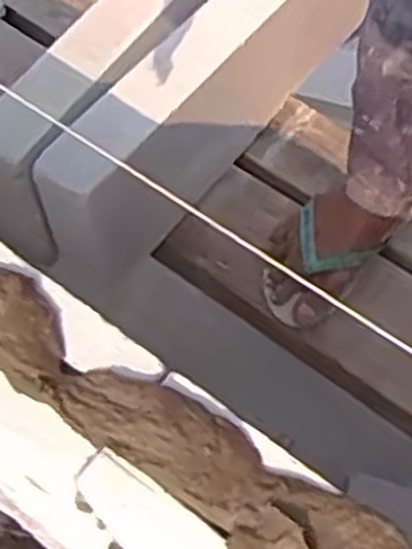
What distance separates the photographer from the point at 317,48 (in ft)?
3.557

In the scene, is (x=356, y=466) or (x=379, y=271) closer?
(x=379, y=271)

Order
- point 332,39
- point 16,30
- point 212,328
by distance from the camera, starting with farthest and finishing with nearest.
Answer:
point 212,328, point 16,30, point 332,39

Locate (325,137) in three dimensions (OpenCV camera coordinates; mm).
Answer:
(157, -180, 1105)

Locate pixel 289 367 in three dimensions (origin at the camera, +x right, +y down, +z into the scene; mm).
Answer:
(243, 265, 2479)

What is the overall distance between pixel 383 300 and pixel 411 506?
1.688m

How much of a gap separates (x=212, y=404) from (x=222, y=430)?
0.060 ft

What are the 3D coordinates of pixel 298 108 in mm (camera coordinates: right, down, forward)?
(122, -220, 1106)

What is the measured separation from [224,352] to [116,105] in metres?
1.537

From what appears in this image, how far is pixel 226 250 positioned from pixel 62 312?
0.554 metres

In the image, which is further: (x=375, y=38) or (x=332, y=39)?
(x=332, y=39)

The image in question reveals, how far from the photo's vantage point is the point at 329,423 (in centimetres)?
249.9

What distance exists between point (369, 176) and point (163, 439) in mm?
573

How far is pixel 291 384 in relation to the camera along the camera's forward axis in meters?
2.480

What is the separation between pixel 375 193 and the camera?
92.4cm

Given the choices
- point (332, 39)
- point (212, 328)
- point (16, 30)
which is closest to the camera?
point (332, 39)

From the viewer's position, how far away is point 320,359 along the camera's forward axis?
952 mm

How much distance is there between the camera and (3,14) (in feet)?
3.971

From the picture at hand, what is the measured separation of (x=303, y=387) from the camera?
249.0cm

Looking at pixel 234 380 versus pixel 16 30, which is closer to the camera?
pixel 16 30

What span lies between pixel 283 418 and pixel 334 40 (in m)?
1.536

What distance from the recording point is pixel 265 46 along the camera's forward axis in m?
0.962

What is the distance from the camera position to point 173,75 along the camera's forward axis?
35.02 inches
